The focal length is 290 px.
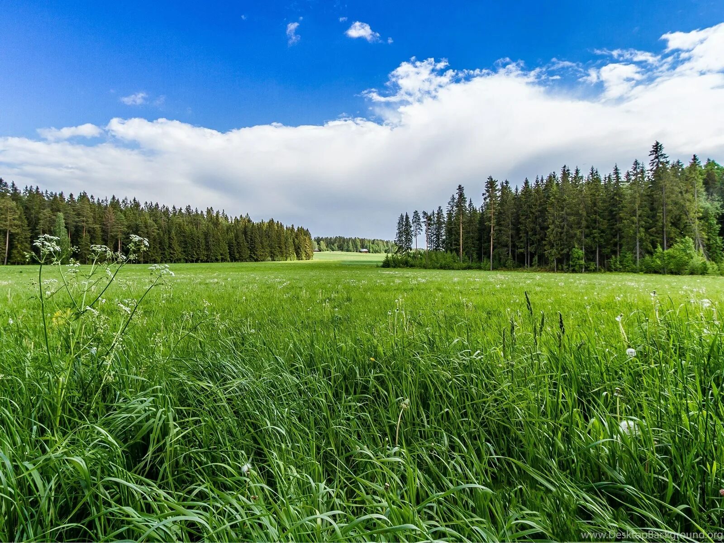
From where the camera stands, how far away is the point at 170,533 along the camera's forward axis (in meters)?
1.24

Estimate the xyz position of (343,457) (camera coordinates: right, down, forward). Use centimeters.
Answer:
(-12, 116, 183)

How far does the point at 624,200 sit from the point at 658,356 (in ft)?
235

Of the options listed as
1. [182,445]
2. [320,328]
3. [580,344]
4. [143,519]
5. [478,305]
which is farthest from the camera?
[478,305]

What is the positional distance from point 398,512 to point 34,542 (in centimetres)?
160

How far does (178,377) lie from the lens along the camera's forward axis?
2580 millimetres

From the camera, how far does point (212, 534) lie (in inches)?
46.3

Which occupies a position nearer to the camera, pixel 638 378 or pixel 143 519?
pixel 143 519

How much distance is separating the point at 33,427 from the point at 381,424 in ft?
7.94

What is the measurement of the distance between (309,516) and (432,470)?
0.86m

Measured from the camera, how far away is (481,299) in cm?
867

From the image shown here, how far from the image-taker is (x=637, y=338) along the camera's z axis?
3.31 m

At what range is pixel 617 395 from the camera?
1921 mm

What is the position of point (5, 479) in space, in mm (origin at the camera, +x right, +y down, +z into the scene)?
(-1672, 975, 1376)

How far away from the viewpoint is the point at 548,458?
174 cm

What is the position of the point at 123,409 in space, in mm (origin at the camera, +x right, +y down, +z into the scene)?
(-1759, 1019, 2162)

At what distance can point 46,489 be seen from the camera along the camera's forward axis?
1.43 metres

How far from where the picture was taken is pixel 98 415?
2193 mm

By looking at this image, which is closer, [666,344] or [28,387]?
[28,387]

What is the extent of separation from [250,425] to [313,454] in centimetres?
69

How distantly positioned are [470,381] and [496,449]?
2.67 feet

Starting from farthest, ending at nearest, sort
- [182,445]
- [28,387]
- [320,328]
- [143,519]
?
[320,328] > [28,387] > [182,445] > [143,519]

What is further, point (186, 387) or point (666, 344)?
point (666, 344)
